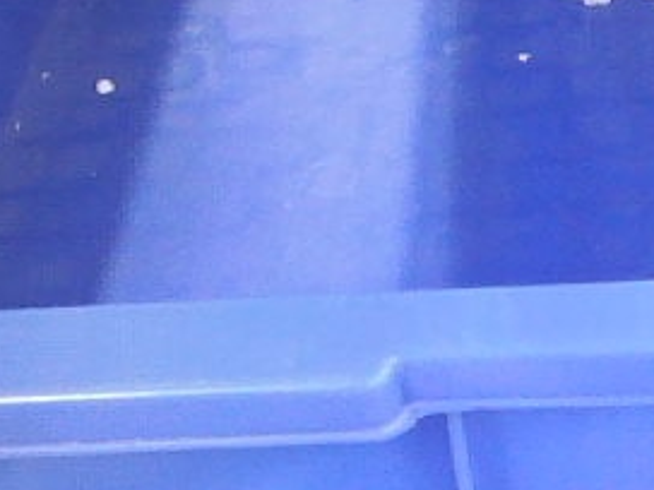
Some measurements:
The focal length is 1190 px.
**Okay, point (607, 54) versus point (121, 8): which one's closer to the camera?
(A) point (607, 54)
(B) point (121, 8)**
(A)

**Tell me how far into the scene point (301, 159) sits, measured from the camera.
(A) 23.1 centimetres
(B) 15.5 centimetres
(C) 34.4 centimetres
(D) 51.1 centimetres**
(D)

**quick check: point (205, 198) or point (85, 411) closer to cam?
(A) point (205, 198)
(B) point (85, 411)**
(B)

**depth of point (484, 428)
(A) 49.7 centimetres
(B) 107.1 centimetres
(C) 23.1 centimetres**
(C)

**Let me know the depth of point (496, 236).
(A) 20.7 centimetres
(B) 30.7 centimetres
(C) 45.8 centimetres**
(C)

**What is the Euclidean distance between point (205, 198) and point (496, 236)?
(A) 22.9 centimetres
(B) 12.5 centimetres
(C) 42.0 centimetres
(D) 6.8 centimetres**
(B)

